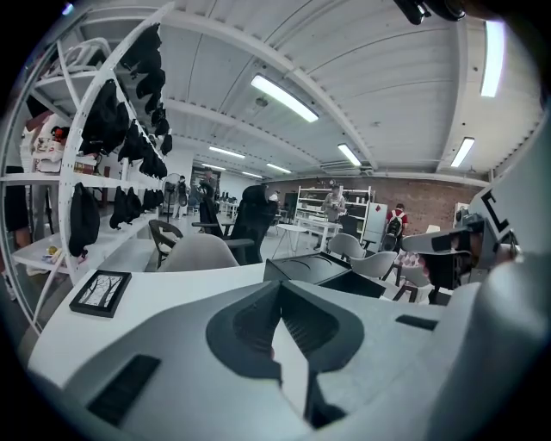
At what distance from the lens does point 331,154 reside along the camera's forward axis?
12.240 ft

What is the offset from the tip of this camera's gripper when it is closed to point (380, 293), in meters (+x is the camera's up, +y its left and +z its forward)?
(-0.158, -0.277, 0.168)

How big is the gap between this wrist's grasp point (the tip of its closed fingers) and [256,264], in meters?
0.39

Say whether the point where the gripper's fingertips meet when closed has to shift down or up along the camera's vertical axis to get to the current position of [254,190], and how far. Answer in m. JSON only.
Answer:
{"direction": "up", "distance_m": 0.292}

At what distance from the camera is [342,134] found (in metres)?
2.54

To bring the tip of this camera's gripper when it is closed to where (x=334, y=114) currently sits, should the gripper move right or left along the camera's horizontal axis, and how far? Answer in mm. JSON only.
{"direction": "right", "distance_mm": 941}

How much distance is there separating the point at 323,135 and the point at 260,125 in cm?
154.4

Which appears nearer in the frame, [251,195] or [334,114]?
[251,195]

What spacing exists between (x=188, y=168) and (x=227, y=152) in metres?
1.79

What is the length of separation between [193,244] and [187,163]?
194.93 inches

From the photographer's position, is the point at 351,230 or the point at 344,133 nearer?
the point at 351,230

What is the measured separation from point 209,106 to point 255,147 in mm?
2090

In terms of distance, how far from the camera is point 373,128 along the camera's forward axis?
1980mm

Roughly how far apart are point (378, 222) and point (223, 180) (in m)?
5.40

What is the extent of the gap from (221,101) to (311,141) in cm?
239.0

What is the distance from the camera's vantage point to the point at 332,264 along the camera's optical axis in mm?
389

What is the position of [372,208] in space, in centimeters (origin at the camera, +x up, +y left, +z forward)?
(27.9, -273.4, 330.1)

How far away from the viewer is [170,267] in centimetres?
47.8

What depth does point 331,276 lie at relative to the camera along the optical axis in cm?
31.4

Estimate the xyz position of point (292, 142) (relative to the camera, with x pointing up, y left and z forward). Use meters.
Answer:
(2.175, -0.409, 3.454)

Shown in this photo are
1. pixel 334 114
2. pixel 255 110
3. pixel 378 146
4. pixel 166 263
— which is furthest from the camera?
pixel 378 146

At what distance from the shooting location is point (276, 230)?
15.106 feet

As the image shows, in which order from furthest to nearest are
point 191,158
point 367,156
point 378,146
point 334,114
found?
1. point 191,158
2. point 367,156
3. point 378,146
4. point 334,114

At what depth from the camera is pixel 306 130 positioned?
2.71m

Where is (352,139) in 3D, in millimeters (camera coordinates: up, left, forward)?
(1706, -1613, 2350)

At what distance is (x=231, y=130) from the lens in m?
2.94

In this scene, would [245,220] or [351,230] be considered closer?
[245,220]
